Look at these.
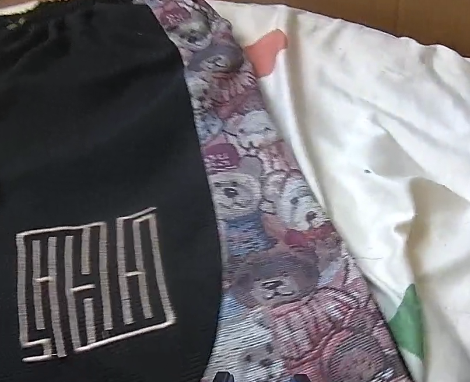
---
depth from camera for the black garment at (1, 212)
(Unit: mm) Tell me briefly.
243 millimeters or so.
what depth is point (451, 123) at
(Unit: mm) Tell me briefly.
Looks like 264 millimeters.
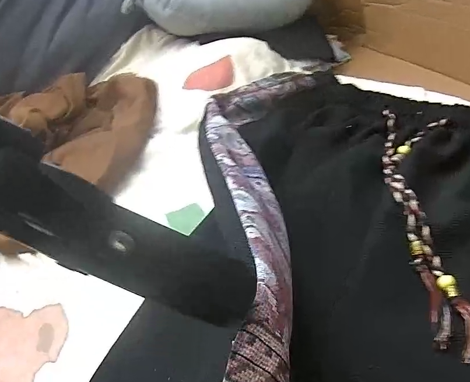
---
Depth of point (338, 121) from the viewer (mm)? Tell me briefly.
Looks like 437 millimeters.
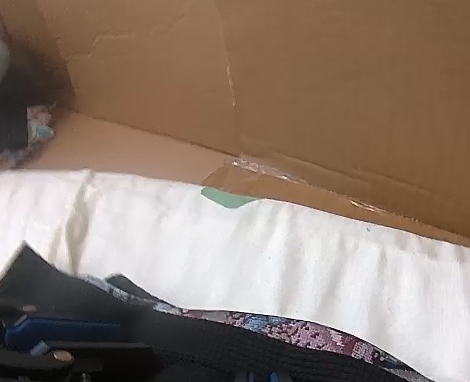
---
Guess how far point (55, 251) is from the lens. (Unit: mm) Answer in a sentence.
Its depth is about 296 millimeters.
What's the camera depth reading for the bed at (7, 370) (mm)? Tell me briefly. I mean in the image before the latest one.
Somewhere near 344 millimeters.
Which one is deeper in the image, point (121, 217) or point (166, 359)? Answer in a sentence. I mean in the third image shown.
That's point (121, 217).
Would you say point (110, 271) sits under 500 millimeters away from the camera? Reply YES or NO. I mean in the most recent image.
YES
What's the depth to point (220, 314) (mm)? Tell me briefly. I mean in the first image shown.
Looks like 193 millimeters.
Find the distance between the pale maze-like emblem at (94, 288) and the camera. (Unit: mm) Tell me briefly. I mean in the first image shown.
Looks like 206 millimeters.
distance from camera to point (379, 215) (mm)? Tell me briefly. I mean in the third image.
Roughly 287 millimeters.
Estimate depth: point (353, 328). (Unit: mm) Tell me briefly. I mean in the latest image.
Roughly 200 millimeters from the viewpoint.
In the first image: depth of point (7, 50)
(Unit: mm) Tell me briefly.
Looks like 364 millimeters.
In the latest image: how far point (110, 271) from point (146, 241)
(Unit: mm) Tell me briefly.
approx 33 millimeters
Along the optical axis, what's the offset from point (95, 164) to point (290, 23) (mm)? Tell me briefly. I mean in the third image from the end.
Roughly 93 millimeters.
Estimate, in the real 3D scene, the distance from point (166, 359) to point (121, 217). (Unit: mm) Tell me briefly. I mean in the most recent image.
approx 172 millimeters
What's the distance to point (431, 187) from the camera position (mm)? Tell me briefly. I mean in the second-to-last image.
Estimated at 329 millimeters.
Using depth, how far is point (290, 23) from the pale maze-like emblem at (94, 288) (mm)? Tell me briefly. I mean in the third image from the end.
Straight line: 270 millimeters.
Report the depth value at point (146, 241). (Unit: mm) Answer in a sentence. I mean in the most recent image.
The camera is 286 millimeters from point (146, 241).
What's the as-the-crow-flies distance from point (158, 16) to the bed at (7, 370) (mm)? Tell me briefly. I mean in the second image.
Approximately 545 millimeters.
